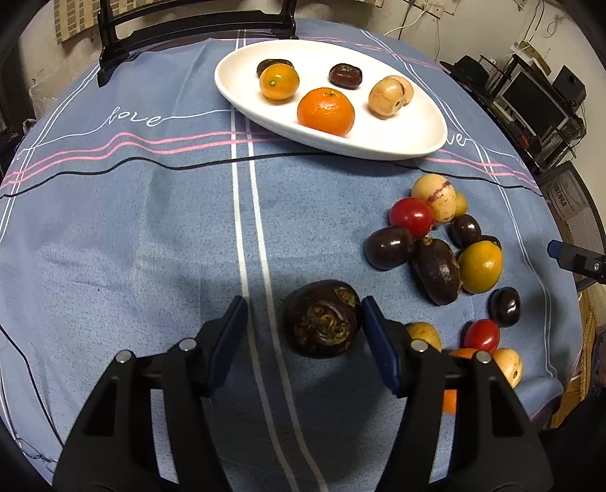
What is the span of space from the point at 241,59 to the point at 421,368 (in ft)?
1.018

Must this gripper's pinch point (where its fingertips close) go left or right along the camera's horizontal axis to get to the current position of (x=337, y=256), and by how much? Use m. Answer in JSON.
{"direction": "right", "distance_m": 0.023}

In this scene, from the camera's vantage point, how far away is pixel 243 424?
0.091 meters

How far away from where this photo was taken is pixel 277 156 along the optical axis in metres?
0.173

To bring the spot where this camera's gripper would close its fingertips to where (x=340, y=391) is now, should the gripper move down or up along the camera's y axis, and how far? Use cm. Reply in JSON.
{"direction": "down", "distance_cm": 4.9}

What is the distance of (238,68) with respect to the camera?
0.201m

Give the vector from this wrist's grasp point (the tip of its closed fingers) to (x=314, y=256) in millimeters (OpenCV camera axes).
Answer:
(8, -24, 14)

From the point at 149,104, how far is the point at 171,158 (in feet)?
0.351

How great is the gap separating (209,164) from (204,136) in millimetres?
35

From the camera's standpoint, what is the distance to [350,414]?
102 mm

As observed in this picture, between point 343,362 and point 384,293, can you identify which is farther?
point 384,293

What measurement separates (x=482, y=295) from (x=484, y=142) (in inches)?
10.66

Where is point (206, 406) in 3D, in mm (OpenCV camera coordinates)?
(-51, 88, 92)

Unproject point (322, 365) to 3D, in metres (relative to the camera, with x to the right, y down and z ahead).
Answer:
(0.011, 0.068, 0.114)

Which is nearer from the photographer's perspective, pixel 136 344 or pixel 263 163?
pixel 136 344

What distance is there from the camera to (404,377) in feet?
0.203

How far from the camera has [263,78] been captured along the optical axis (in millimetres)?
169

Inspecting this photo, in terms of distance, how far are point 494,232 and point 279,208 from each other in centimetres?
22.4

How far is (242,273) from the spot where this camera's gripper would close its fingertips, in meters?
0.038

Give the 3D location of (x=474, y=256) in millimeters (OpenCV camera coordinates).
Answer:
(124, 12, 134)

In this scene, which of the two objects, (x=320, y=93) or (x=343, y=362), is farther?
(x=320, y=93)

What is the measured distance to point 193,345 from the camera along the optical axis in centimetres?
7.1

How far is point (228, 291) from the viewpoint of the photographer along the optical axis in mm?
124

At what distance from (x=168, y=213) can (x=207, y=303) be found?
6.6cm

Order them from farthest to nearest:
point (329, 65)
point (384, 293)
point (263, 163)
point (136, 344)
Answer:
point (329, 65), point (263, 163), point (384, 293), point (136, 344)

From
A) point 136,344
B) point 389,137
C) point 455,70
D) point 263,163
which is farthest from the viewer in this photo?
point 455,70

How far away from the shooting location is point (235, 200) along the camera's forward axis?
0.151 meters
